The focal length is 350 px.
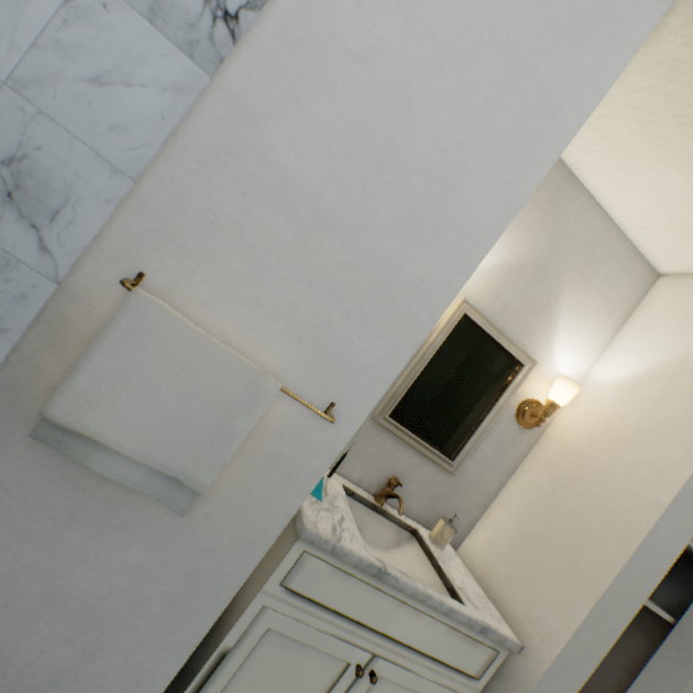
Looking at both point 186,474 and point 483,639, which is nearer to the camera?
point 186,474

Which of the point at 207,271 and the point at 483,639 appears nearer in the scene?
the point at 207,271

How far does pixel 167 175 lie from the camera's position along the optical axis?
707 mm

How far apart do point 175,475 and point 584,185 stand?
189 centimetres

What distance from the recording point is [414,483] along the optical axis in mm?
1600

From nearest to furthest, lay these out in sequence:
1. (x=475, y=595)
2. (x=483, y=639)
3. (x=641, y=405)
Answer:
(x=483, y=639) → (x=475, y=595) → (x=641, y=405)

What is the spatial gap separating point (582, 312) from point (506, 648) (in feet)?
4.58

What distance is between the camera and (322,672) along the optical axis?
41.9 inches

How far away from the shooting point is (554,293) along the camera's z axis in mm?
1610

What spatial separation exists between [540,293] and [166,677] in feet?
6.06

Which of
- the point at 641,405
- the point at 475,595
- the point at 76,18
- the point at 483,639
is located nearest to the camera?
the point at 76,18

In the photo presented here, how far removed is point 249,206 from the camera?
75 centimetres

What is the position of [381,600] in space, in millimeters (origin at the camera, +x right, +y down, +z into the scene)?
(104, 767, 1059)

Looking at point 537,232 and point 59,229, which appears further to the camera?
point 537,232

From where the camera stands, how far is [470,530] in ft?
5.62

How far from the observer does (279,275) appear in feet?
2.58

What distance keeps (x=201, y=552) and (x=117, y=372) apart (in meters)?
0.50

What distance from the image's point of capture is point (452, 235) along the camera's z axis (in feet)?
2.83

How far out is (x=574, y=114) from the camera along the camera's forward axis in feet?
2.90

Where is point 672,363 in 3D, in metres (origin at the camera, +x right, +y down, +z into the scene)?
(1.32, 0.07, 1.44)

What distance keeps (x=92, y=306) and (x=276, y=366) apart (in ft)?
1.28

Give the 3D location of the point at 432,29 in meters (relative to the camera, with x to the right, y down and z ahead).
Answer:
(0.19, -0.70, 0.78)

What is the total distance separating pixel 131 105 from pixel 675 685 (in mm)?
2563
